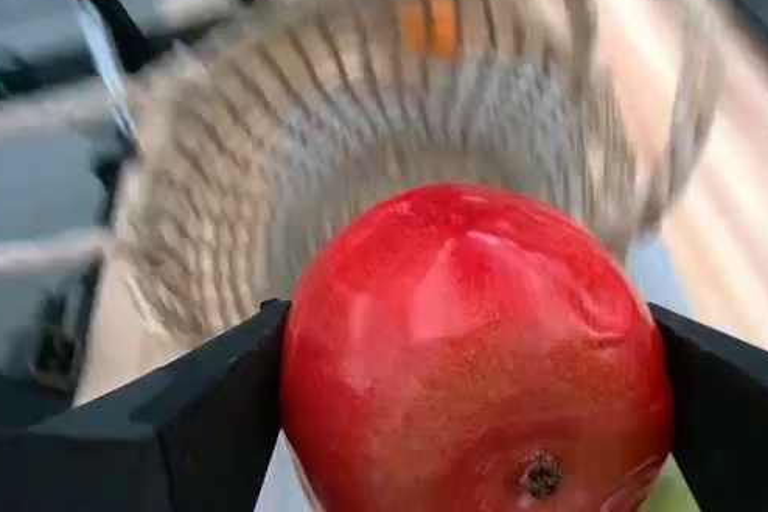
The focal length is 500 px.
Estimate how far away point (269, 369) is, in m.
0.09
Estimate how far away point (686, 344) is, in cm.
8.6
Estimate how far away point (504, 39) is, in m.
0.38
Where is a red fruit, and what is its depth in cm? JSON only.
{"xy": [473, 358], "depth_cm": 7.4}
